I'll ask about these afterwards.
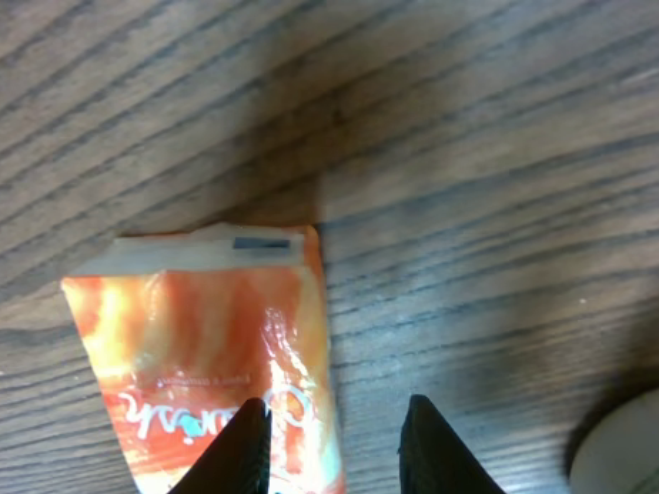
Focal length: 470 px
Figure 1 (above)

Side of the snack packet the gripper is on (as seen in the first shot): right
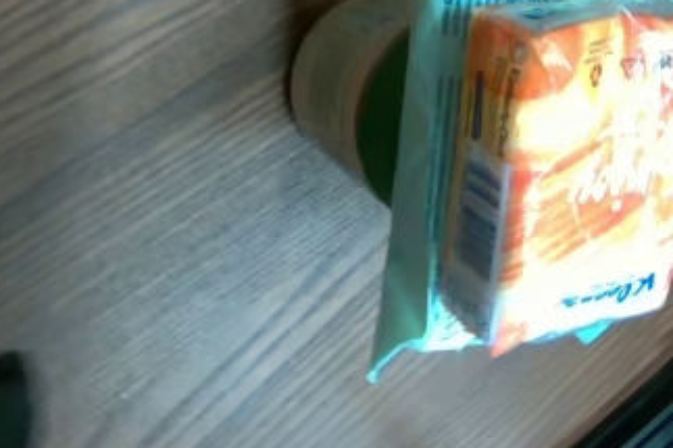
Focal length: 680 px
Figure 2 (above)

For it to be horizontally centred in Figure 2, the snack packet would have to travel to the left.
